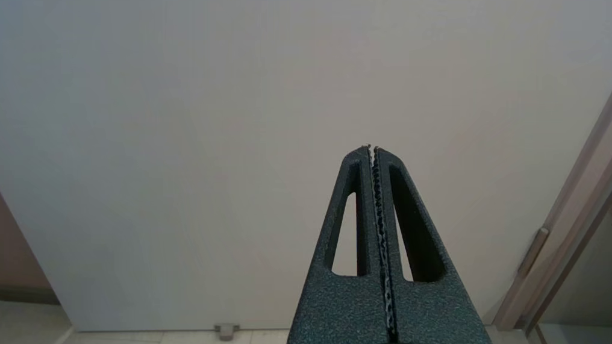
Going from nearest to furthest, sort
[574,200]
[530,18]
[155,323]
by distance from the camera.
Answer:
1. [530,18]
2. [574,200]
3. [155,323]

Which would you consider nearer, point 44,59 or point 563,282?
point 44,59

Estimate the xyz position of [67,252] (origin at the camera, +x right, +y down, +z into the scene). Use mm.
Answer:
(-439, 150, 743)

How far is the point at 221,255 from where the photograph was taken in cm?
72.8

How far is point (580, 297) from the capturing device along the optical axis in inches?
28.85

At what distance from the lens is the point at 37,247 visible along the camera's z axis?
2.442ft

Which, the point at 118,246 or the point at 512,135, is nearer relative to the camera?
the point at 512,135

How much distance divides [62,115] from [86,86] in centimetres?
6.5

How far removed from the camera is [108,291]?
805 millimetres

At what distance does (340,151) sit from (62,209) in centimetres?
48.3

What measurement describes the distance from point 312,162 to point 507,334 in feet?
2.092

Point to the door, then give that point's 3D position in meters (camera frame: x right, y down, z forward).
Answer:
(187,114), at (-0.166, -0.082, 0.563)

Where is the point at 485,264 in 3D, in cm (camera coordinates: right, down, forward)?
(34.9, 17.9, 72.4)

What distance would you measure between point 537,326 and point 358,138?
626mm

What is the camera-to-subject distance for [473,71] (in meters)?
0.505

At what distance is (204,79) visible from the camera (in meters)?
0.532

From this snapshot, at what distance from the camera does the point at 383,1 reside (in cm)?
46.2

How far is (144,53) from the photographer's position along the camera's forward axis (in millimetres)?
516
